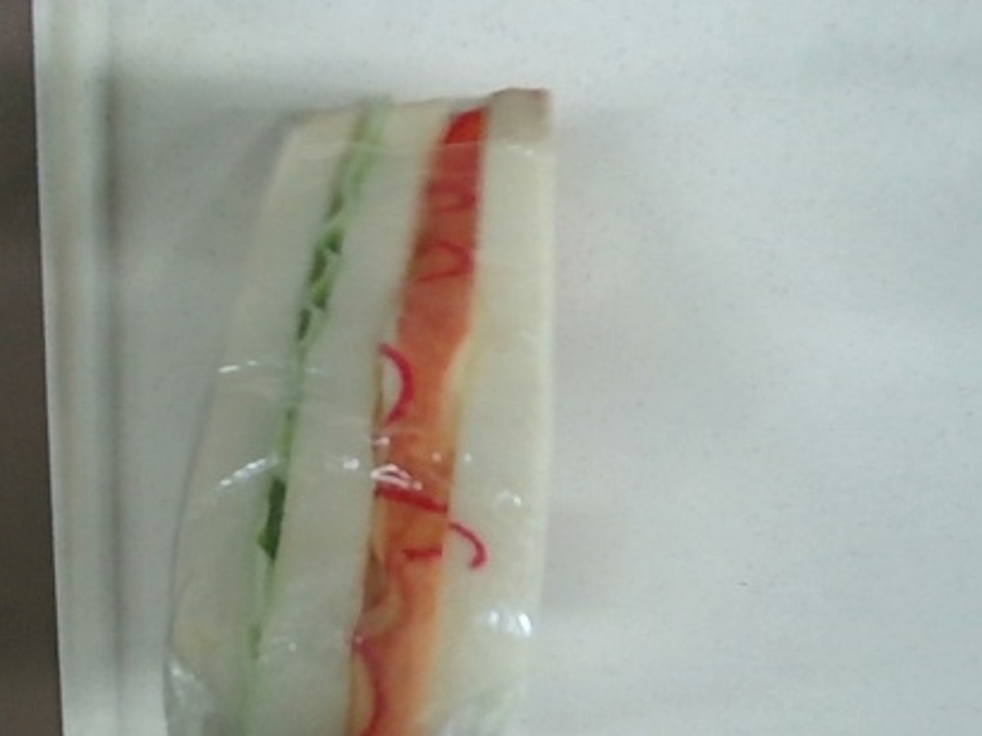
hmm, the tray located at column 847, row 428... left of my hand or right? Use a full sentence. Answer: To grasp the tray located at column 847, row 428, the jaws have to slide right.
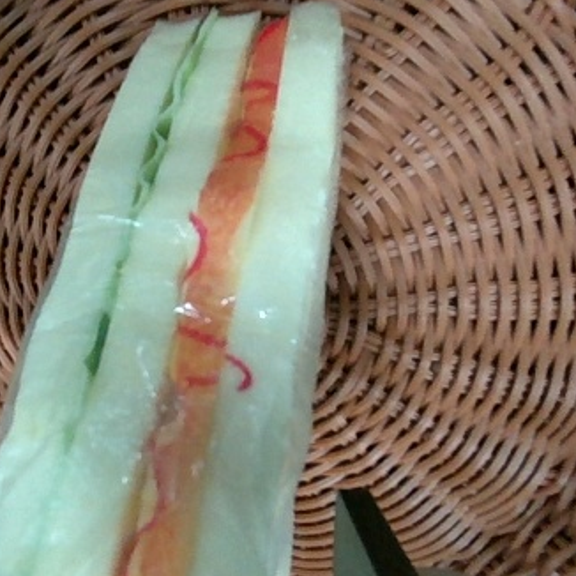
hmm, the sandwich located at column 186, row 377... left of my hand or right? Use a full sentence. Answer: To grasp the sandwich located at column 186, row 377, the jaws have to slide right.
